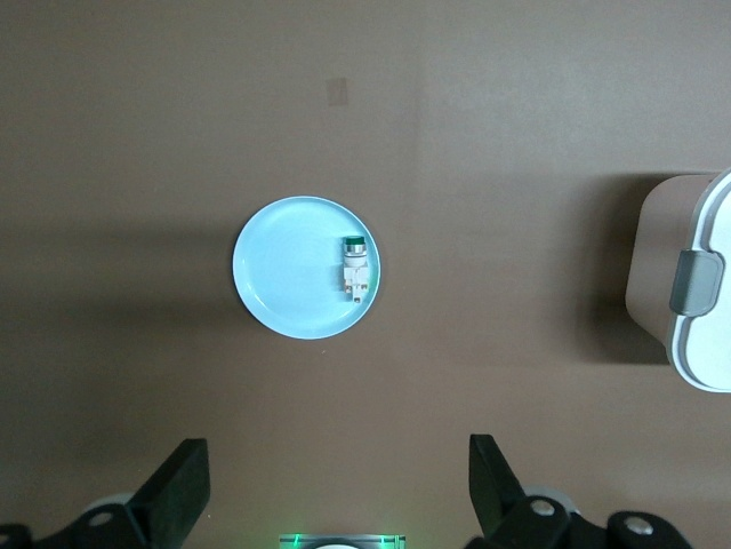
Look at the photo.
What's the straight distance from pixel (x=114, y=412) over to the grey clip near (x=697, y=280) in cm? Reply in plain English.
I'd say 73.4 centimeters.
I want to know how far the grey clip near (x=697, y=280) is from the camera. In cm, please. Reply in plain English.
About 42.5 centimeters.
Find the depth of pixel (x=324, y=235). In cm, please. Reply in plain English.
It's 56.0 centimeters away.
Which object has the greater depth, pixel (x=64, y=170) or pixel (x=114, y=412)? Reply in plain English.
I think pixel (x=114, y=412).
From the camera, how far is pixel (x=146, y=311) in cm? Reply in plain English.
About 58.7 centimeters from the camera.
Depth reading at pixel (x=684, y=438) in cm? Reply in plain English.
Looks like 64.8 centimeters.
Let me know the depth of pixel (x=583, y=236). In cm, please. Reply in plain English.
Depth: 56.8 centimeters.
